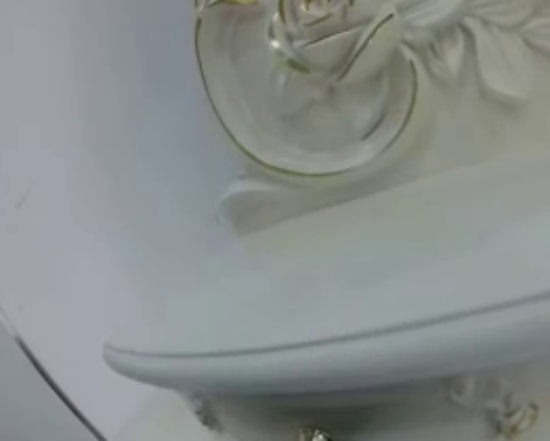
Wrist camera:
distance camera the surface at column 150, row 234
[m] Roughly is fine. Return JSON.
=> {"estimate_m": 0.31}
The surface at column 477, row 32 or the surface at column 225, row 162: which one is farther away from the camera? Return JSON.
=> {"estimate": "surface at column 225, row 162"}
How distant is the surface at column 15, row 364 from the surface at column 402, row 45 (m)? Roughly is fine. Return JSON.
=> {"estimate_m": 0.97}
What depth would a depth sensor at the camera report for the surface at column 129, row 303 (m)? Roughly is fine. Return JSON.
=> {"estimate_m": 0.37}
